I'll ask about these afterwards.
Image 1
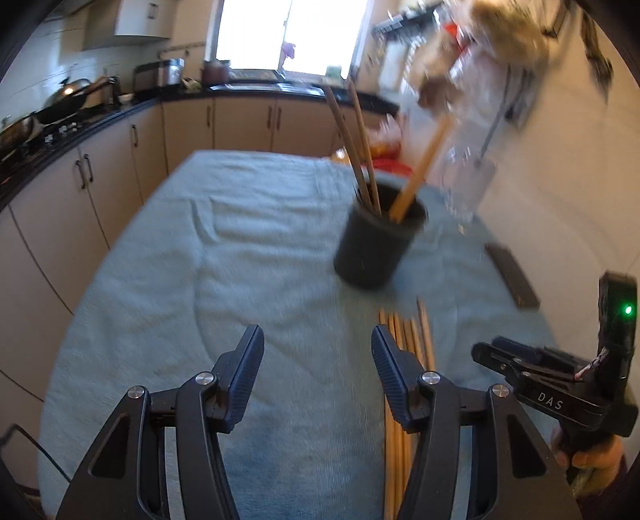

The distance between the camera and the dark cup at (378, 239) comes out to 9 in.
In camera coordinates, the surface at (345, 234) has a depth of 10 in.
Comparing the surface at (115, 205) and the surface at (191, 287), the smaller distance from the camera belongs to the surface at (191, 287).
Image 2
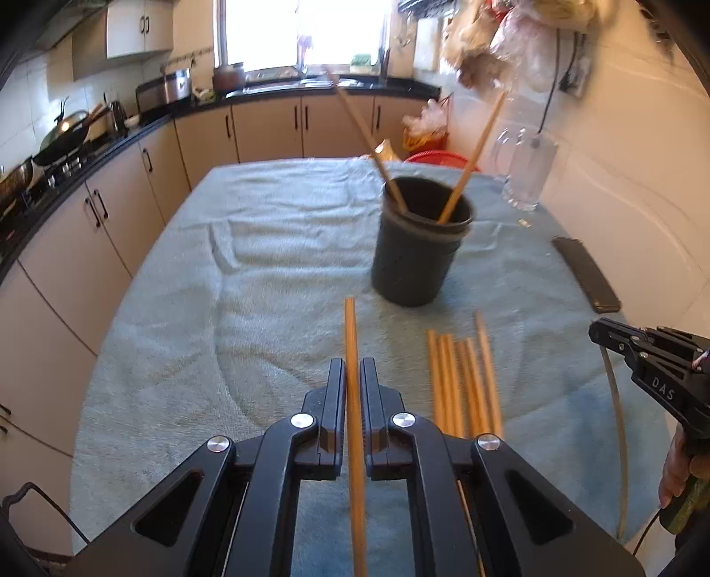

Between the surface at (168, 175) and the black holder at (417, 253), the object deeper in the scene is the surface at (168, 175).
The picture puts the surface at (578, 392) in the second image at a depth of 8 in.
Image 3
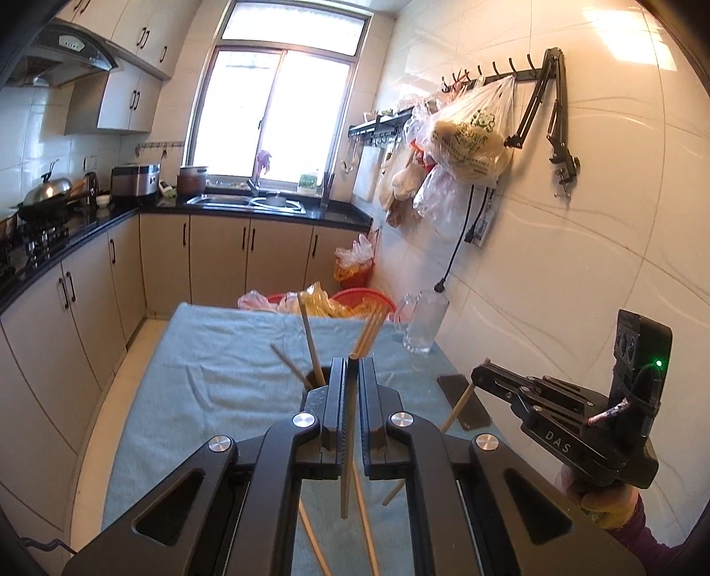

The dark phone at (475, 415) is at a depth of 20 in.
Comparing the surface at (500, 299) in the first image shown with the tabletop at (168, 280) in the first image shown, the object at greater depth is the surface at (500, 299) in the first image shown.
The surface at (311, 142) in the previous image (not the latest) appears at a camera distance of 50 in.
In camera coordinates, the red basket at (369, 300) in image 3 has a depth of 46 in.
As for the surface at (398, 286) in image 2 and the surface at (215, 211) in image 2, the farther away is the surface at (215, 211) in image 2.
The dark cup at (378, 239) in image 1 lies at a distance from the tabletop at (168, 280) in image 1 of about 9 in.
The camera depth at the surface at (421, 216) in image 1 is 9 in.
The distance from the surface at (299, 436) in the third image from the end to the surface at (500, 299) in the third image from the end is 14 in.
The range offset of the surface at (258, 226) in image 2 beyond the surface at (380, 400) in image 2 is 10 in.
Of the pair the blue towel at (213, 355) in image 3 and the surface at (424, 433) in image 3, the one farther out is the blue towel at (213, 355) in image 3.
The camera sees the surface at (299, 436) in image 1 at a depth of 6 in.
